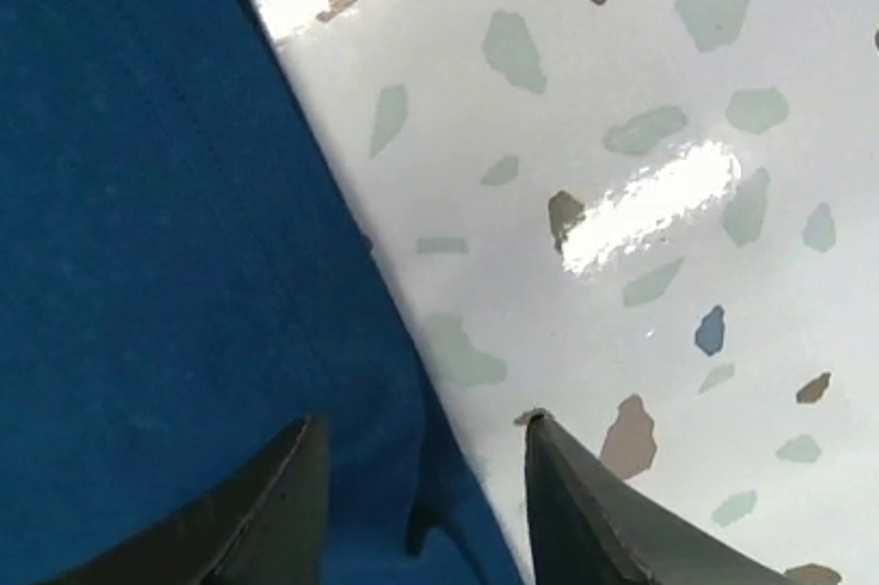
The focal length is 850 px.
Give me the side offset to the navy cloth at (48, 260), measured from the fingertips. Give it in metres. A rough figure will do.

0.08 m to the left.

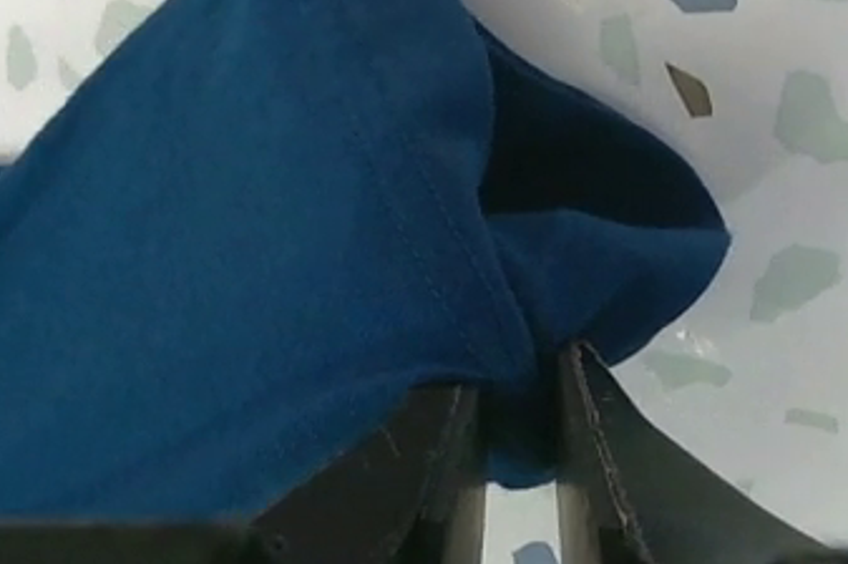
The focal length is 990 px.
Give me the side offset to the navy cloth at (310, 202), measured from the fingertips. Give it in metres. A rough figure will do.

0.04 m to the left.

